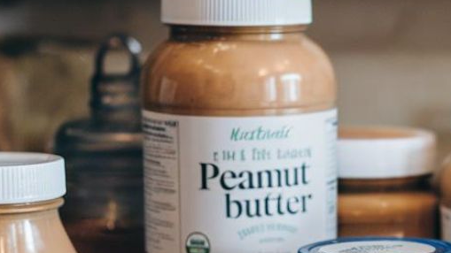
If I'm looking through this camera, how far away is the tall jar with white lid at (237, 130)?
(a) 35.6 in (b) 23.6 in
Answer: a
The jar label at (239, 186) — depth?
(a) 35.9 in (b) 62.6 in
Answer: a
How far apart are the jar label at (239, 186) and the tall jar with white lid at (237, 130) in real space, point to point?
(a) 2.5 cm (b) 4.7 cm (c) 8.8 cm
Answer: a
